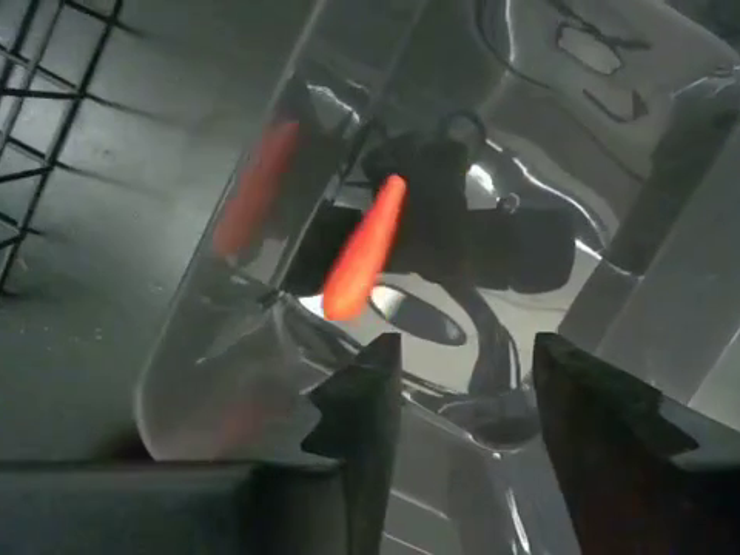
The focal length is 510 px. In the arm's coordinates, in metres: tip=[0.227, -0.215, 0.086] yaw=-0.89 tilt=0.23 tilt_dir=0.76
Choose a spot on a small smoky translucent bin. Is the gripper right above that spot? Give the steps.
Small smoky translucent bin: at (450, 232)
Spot straight below the gripper: (464, 291)
Error right in the picture ≈ -0.005 m
Error up in the picture ≈ 0.024 m
Picture right, in the arm's axes = (cos(yaw), sin(yaw)) = (cos(-0.89), sin(-0.89)) = (0.629, -0.777)
Picture up, in the arm's axes = (-sin(yaw), cos(yaw)) = (0.777, 0.629)
Move = error right × picture right + error up × picture up = -0.005 × (0.629, -0.777) + 0.024 × (0.777, 0.629) = (0.016, 0.019) m
Goal = tip + move = (0.227, -0.215) + (0.016, 0.019) = (0.243, -0.196) m
Distance to move = √(0.016² + 0.019²) = 0.025 m
Lined up (within 0.02 m)? 0.025 ≥ 0.02, so no
